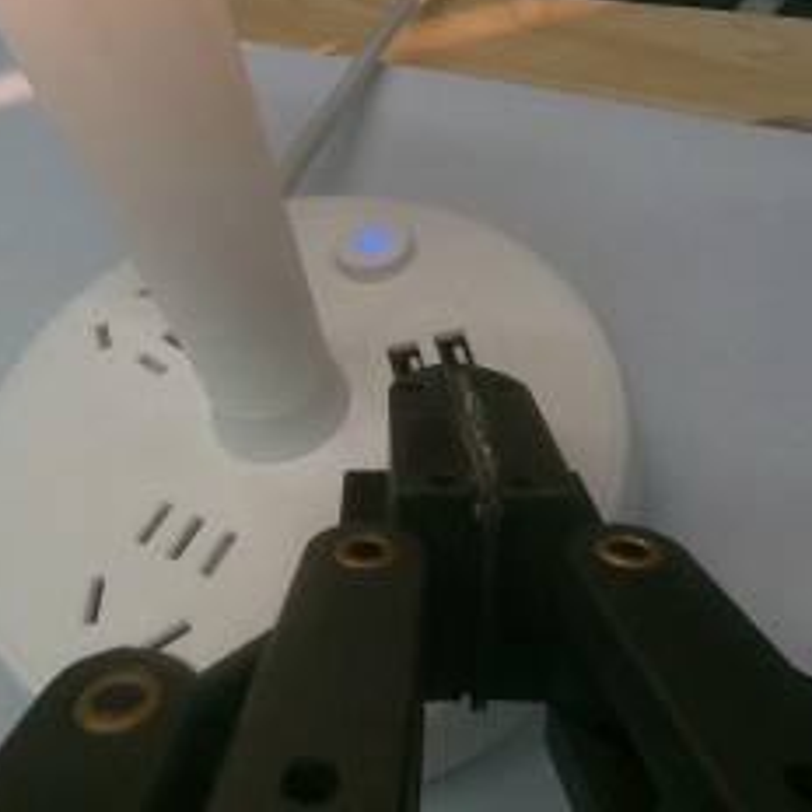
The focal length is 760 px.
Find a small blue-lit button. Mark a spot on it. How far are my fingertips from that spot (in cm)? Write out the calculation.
Where the fingertips would meet: at (437, 435), depth ≈ 11.2 cm
Small blue-lit button: at (376, 246), depth ≈ 15.0 cm
Forward = object depth - fingertip depth = 15.0 - 11.2 = 3.8 cm
Right of the fingertips ≈ -0.9 cm
Down from the fingertips ≈ -3.5 cm
Straight-line distance = sqrt(forward^2 + right^2 + down^2) = sqrt(3.8^2 + (-0.9)^2 + (-3.5)^2) = 5.2 cm
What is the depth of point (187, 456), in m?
0.128
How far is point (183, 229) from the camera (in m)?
0.091
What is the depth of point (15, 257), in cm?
21.9
